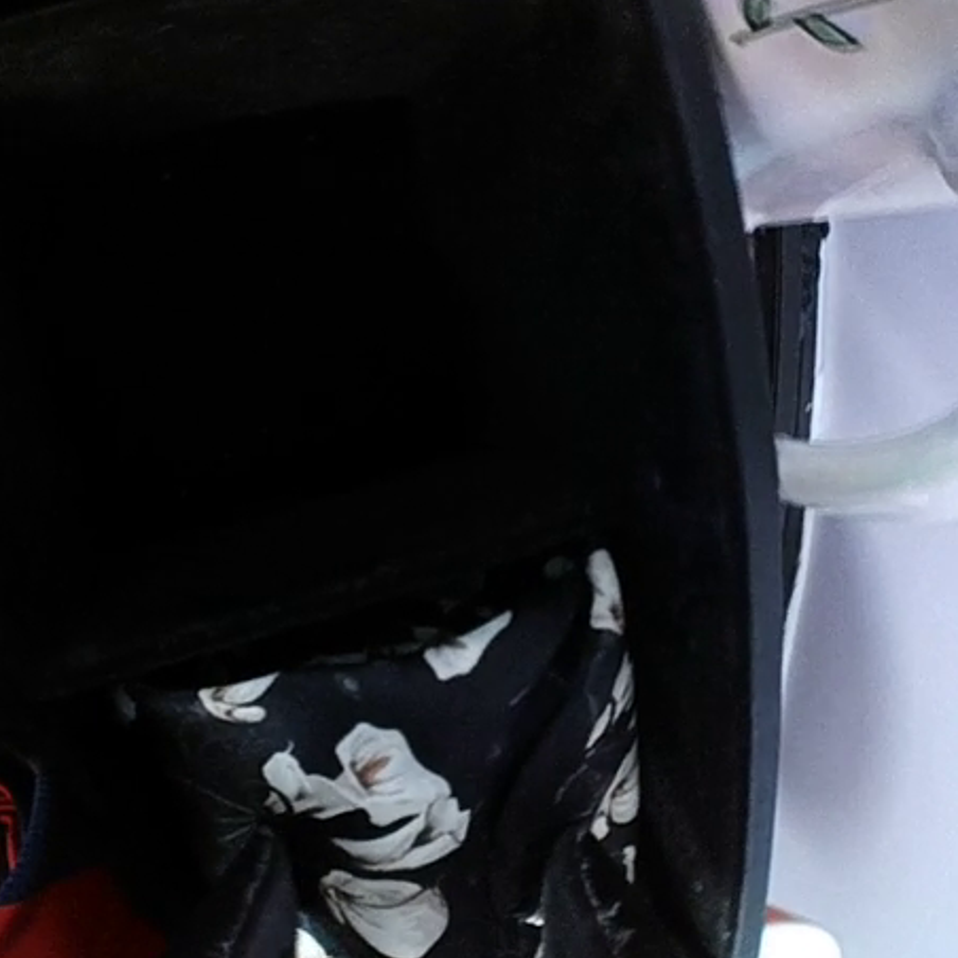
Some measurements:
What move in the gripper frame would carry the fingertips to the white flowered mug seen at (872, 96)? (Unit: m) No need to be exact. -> Go 0.05 m to the right, 0.10 m up and 0.01 m forward.
